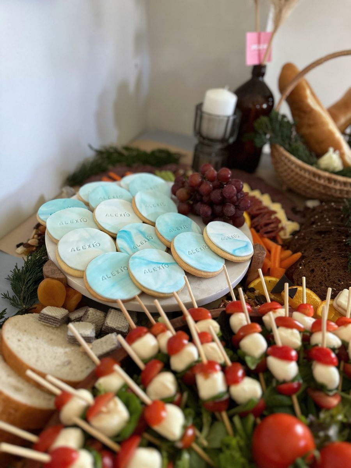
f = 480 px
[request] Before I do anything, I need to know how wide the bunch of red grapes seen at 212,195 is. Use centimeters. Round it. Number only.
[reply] 11
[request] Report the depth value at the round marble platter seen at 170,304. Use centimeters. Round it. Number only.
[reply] 55
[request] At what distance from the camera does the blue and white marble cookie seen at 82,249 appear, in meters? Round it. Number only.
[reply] 0.59
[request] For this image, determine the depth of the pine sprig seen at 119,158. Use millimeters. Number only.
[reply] 918
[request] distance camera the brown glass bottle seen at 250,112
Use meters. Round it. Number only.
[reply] 0.89
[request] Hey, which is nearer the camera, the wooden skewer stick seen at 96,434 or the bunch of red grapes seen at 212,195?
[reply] wooden skewer stick
